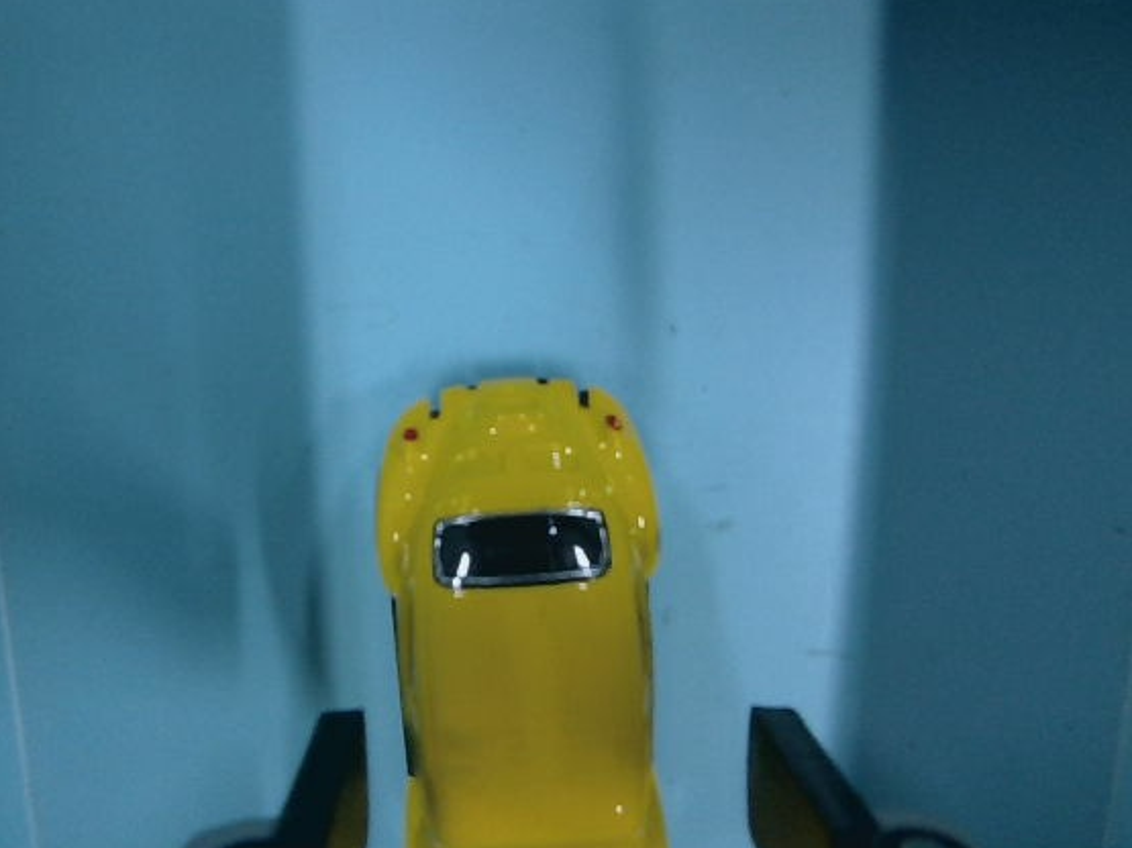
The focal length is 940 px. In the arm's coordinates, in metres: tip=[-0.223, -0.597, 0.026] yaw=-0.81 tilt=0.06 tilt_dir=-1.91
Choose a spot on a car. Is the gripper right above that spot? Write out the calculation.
Car: pixel (515, 496)
Spot straight below the gripper: (557, 761)
Gap right in the image ≈ -0.007 m
Gap up in the image ≈ 0.048 m
Image right, in the arm's axes = (cos(yaw), sin(yaw)) = (cos(-0.81), sin(-0.81)) = (0.689, -0.724)
Image up, in the arm's axes = (-sin(yaw), cos(yaw)) = (0.724, 0.689)
Move = gap right × image right + gap up × image up = -0.007 × (0.689, -0.724) + 0.048 × (0.724, 0.689) = (0.030, 0.038) m
Goal = tip + move = (-0.223, -0.597) + (0.030, 0.038) = (-0.193, -0.559) m
Distance to move = √(0.030² + 0.038²) = 0.048 m
Lined up (within 0.02 m)? 0.048 ≥ 0.02, so no
